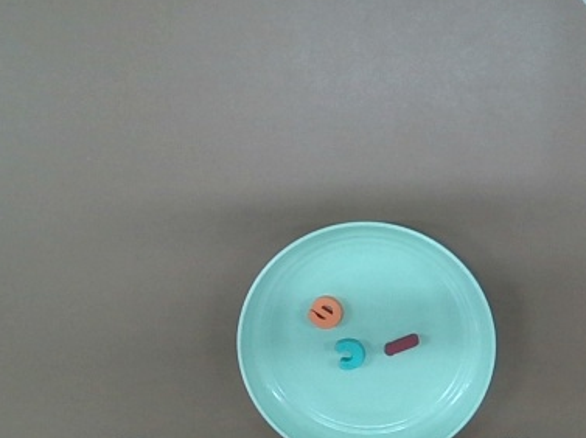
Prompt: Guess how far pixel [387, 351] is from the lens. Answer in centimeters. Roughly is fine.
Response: Looks like 47 centimeters.

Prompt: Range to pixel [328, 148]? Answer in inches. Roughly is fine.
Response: Around 18 inches.

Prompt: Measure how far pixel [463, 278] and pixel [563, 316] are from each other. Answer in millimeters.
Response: My estimate is 92 millimeters.

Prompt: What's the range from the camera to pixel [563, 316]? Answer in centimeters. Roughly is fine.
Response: 45 centimeters, roughly.

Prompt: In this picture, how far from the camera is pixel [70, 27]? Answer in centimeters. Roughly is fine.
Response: Roughly 48 centimeters.

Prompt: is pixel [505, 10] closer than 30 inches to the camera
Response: yes

